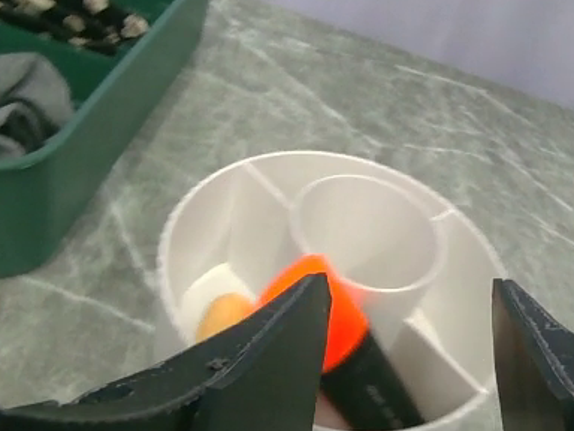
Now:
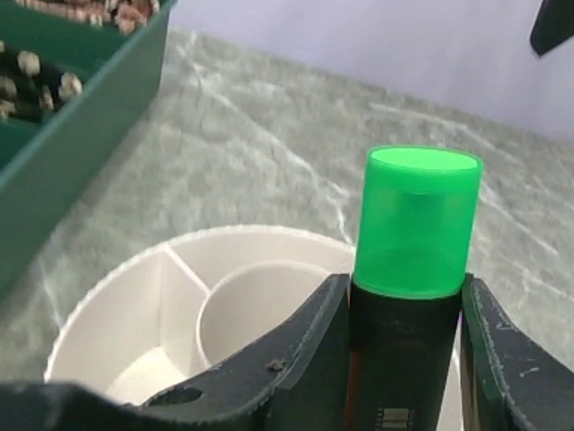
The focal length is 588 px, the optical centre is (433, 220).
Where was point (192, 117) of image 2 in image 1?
[232, 67]
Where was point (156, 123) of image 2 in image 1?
[200, 71]
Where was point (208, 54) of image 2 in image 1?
[243, 11]
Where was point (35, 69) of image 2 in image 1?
[100, 9]
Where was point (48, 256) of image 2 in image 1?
[113, 183]
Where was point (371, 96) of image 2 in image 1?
[396, 59]
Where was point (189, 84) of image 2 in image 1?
[227, 37]
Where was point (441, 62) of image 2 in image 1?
[463, 28]
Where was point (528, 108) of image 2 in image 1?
[543, 77]
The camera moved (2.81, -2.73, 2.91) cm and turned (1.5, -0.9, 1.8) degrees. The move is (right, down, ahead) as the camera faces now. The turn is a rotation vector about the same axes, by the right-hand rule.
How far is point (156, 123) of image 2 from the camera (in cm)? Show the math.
In image 1: (200, 71)
Lens distortion: small
Corrected for the turn = (200, 71) rotated by (-1.5, 0.9, -1.8) degrees = (208, 95)
Disparity in x = 208 - 156 = 52 px
Pixels from centre = 208 - 433 = -225 px
Depth = (focal length × move right - pixels from centre × move ahead) / disparity = (588 × 2.81 - (-225) × 2.91) / 52 = (1652.28 - (-654.75)) / 52 = 2307.03 / 52 = 44.4 cm
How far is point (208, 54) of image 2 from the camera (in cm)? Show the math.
In image 1: (243, 11)
Lens distortion: small
Corrected for the turn = (243, 11) rotated by (-1.5, 0.9, -1.8) degrees = (249, 35)
Disparity in x = 249 - 208 = 41 px
Pixels from centre = 249 - 433 = -184 px
Depth = (focal length × move right - pixels from centre × move ahead) / disparity = (588 × 2.81 - (-184) × 2.91) / 41 = (1652.28 - (-535.44)) / 41 = 2187.72 / 41 = 53.4 cm
